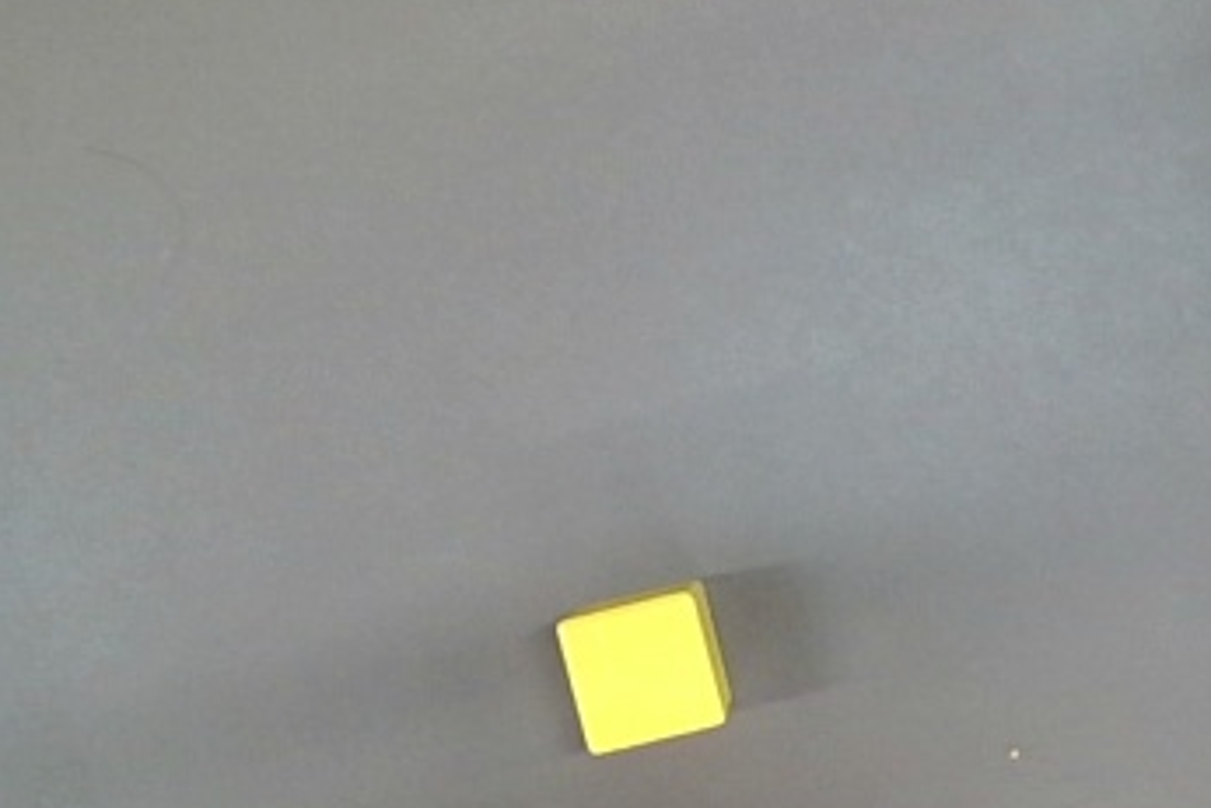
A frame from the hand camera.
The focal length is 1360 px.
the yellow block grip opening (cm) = 5.4
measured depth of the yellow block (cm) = 47.2
